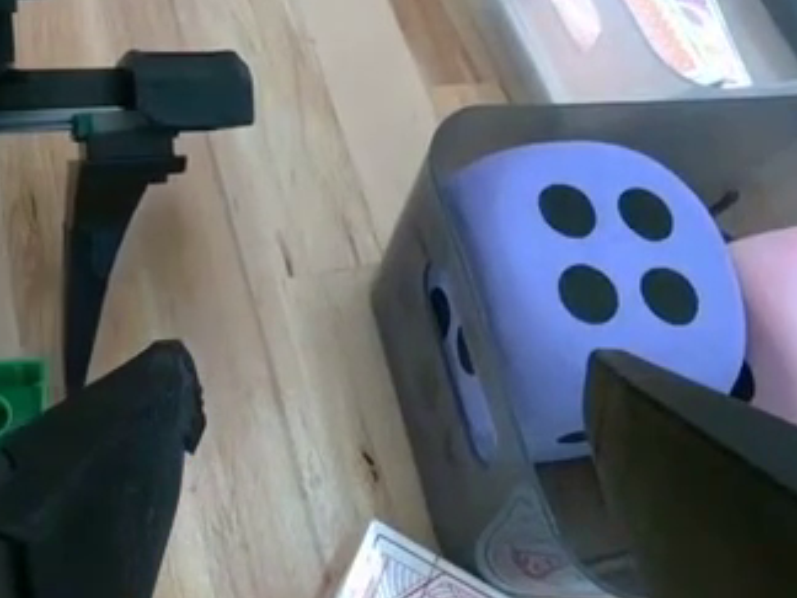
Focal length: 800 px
Would a 46 millimeters advance of the gripper leave its fingertips short of the spot where they're even with the purple die @ (601, 271)?
a) No
b) Yes
Answer: b) Yes
Can you tell if your hand is to the left of the purple die @ (601, 271)?
a) No
b) Yes
Answer: b) Yes
